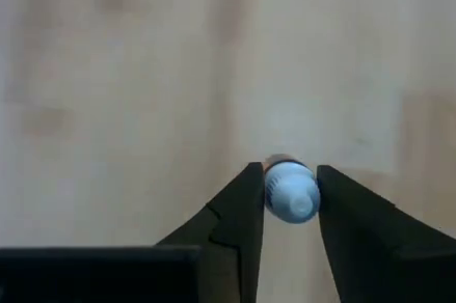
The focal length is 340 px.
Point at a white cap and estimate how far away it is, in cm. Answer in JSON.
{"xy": [292, 190], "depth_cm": 9.6}
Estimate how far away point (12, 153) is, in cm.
17.4
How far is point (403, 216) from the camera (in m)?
0.071
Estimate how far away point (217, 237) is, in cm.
6.2
